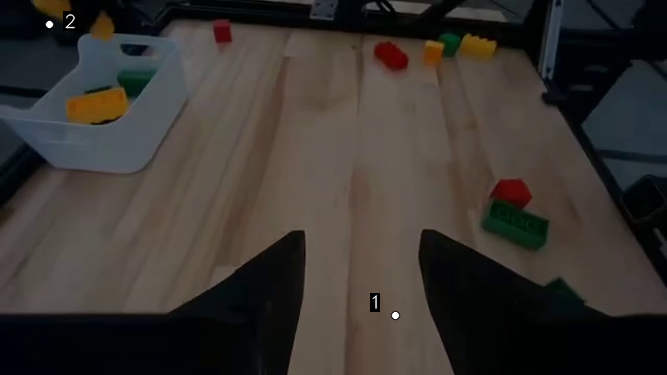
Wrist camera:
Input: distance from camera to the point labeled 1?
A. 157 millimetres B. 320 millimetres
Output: B
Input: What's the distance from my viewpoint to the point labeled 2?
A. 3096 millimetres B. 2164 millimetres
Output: B
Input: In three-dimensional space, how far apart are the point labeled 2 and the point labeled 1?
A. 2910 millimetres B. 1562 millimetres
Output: A
